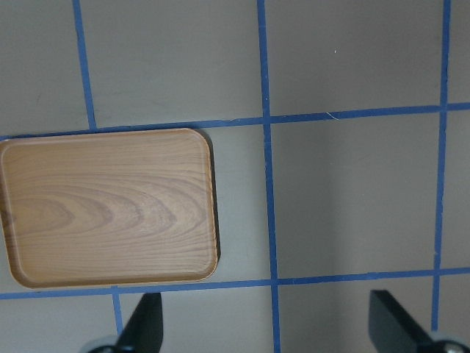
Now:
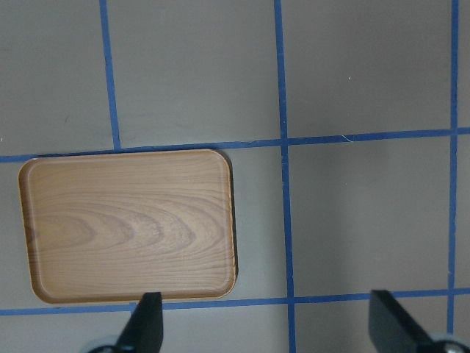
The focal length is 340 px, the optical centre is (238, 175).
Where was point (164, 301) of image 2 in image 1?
[145, 284]
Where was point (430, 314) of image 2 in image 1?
[416, 295]
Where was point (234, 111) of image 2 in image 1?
[214, 88]
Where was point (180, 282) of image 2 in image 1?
[161, 265]
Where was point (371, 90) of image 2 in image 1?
[358, 64]
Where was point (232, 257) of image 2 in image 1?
[214, 239]
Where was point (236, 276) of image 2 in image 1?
[218, 258]
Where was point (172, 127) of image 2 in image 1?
[149, 105]
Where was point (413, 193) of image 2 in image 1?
[400, 172]
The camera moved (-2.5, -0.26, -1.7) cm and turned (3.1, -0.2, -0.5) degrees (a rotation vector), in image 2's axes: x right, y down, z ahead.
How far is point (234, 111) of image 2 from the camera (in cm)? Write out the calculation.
In image 1: (214, 88)
Lens distortion: small
Corrected for the turn = (214, 88) rotated by (-3.1, 0.2, 0.5) degrees = (216, 107)
Parallax in x = 216 - 234 = -18 px
Pixels from centre = 216 - 238 = -22 px
Depth = (focal length · move right - pixels from centre · move ahead) / parallax = (340 · (-2.5) - (-22) · (-1.7)) / (-18) = (-850 - 37.4) / (-18) = -887.4 / (-18) = 49.3 cm
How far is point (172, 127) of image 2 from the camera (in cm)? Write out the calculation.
In image 1: (149, 105)
Lens distortion: small
Corrected for the turn = (149, 105) rotated by (-3.1, 0.2, 0.5) degrees = (152, 123)
Parallax in x = 152 - 172 = -20 px
Pixels from centre = 152 - 238 = -86 px
Depth = (focal length · move right - pixels from centre · move ahead) / parallax = (340 · (-2.5) - (-86) · (-1.7)) / (-20) = (-850 - 146.2) / (-20) = -996.2 / (-20) = 49.8 cm
